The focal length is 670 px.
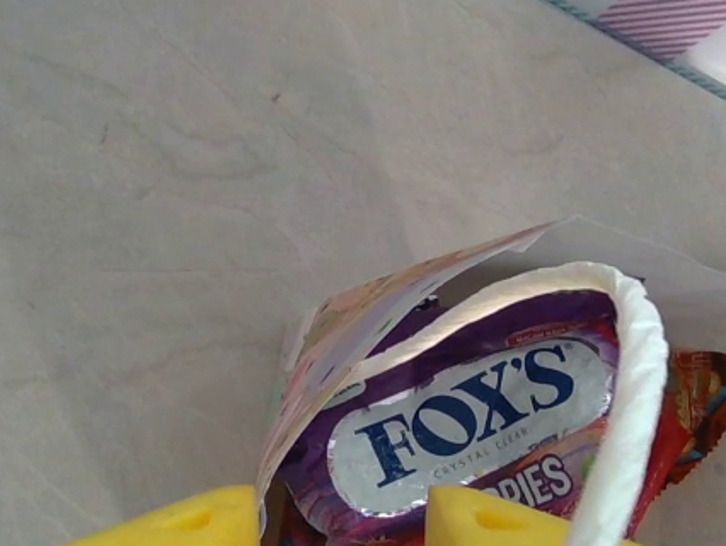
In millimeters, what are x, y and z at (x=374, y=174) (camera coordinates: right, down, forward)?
(7, -67, 457)

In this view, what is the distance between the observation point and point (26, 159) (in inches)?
14.52

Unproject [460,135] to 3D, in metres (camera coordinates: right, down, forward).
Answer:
(0.072, -0.101, 0.496)

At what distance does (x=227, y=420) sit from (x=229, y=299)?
7.0 cm

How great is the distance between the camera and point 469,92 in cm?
50.9

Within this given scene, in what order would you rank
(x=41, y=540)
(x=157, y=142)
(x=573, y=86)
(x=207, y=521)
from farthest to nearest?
(x=573, y=86) > (x=157, y=142) > (x=41, y=540) > (x=207, y=521)

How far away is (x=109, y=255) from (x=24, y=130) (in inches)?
3.40

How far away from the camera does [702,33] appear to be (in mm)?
590

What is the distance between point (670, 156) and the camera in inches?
22.83

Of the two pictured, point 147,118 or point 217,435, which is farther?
point 147,118

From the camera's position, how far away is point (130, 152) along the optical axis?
394mm

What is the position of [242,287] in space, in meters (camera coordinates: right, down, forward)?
(-0.072, 0.009, 0.401)

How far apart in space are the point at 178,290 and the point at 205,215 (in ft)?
0.16

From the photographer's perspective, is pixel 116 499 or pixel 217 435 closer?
pixel 116 499

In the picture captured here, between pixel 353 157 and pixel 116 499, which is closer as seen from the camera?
pixel 116 499

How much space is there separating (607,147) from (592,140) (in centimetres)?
1.6

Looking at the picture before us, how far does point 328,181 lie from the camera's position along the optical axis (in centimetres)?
44.2

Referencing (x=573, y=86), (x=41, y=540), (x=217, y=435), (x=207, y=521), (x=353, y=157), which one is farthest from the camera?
(x=573, y=86)

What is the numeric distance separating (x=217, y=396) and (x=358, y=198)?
0.16 metres

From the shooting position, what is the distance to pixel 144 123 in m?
0.40

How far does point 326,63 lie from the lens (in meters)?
0.47

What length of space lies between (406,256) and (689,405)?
0.22m

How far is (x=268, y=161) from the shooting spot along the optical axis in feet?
1.41
